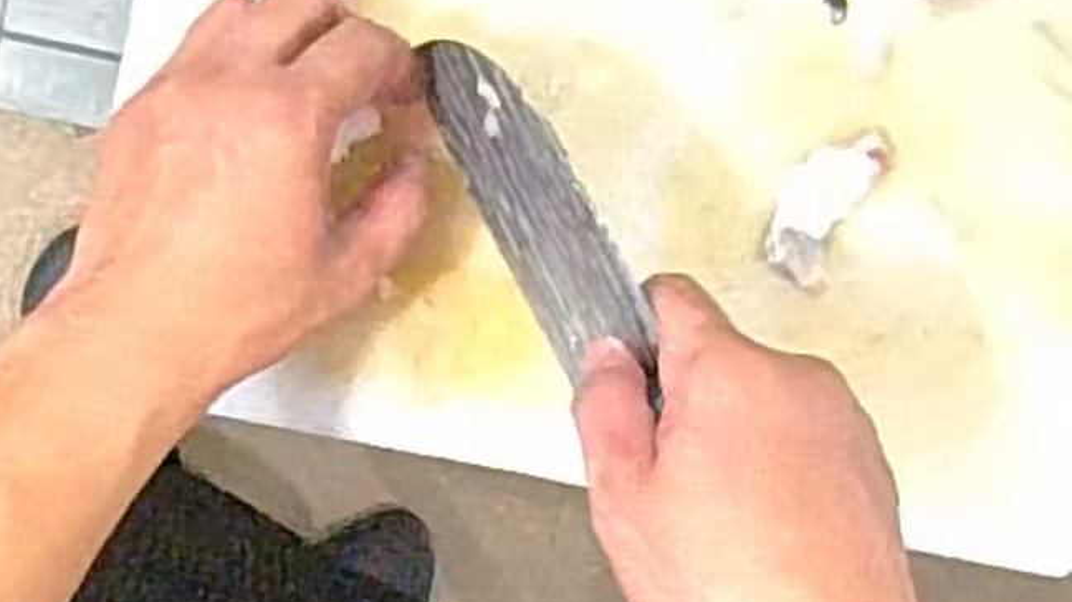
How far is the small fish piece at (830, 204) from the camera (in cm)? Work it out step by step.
Endpoints: (880, 131), (790, 281)
Real size ≈ 6.5 cm
Apparent size = sqrt((880 - 790)^2 + (281 - 131)^2) = 175 px
Focal length ≈ 1320 px
Depth = focal length * real size / apparent size = 1320 * 6.5 / 175 = 49.0 cm
